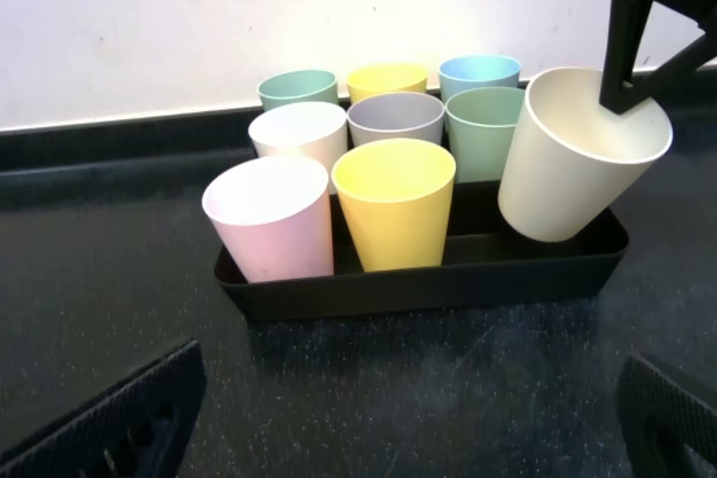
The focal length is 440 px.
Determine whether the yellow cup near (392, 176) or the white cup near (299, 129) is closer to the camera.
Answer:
the yellow cup
